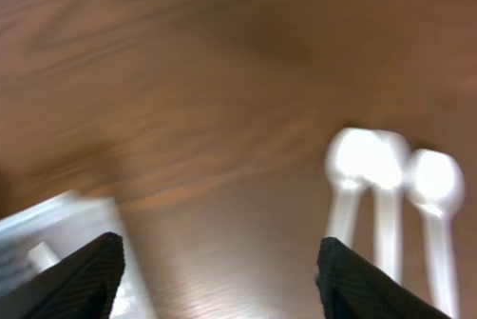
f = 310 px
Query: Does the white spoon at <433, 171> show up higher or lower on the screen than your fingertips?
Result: higher
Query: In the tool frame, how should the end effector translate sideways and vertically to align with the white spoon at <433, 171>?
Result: right 22.0 cm, then down 8.3 cm
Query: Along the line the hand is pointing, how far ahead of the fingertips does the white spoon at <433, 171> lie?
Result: 20.5 cm
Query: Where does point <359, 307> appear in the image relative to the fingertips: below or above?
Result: below
